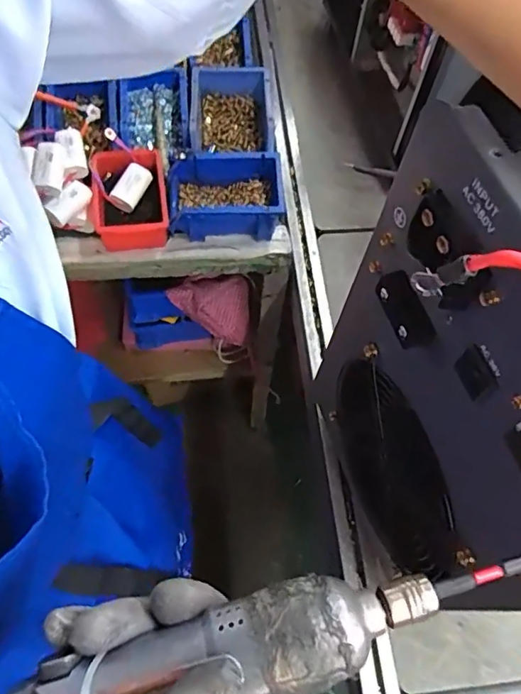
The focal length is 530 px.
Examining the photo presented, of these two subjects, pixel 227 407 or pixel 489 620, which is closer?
pixel 489 620

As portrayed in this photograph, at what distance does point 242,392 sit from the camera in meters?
1.69

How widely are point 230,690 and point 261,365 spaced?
2.922 ft

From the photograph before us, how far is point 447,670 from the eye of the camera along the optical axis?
56.9 cm

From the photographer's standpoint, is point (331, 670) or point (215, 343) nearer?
point (331, 670)

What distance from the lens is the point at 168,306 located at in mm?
948

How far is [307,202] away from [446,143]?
22.97 inches

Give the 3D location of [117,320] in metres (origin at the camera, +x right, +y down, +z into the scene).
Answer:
(-0.283, -0.053, 1.052)

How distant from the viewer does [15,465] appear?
0.27m

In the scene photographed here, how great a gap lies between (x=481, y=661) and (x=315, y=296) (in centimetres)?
48.5

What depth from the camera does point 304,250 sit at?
0.80 metres

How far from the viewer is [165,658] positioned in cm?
20.7

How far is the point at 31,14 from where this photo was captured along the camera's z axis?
20.3cm

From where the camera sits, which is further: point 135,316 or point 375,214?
point 135,316

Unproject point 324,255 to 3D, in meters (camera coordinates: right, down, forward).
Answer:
(0.095, -0.136, 0.794)

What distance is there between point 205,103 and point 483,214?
0.70 m

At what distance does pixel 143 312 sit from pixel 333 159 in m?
0.42

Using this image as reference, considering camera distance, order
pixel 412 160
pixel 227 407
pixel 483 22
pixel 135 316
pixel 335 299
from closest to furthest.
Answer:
pixel 483 22 < pixel 412 160 < pixel 335 299 < pixel 135 316 < pixel 227 407

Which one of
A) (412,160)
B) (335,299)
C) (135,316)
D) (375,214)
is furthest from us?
(135,316)

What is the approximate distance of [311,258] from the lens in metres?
0.80

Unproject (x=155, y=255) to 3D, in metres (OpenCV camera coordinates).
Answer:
(-0.148, -0.129, 0.751)

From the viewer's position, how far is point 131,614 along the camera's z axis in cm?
22.3

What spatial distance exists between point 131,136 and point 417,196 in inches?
24.20
